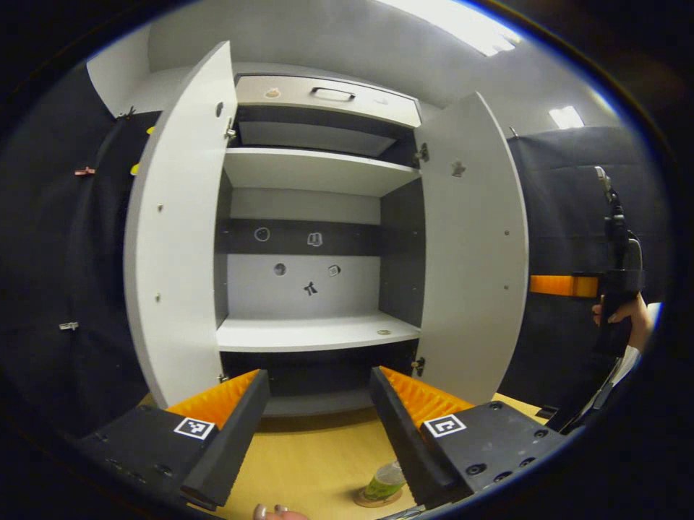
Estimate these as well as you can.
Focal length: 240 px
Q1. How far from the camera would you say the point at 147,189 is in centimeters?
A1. about 14.2 cm

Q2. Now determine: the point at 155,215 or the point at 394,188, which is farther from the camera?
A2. the point at 394,188

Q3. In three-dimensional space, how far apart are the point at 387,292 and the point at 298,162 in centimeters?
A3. about 51.5 cm

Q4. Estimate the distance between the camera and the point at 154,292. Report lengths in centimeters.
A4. about 16.6 cm

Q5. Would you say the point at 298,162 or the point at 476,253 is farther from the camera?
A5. the point at 298,162

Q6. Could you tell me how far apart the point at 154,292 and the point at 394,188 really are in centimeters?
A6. about 68.1 cm

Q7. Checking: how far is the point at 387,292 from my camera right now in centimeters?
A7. about 73.9 cm

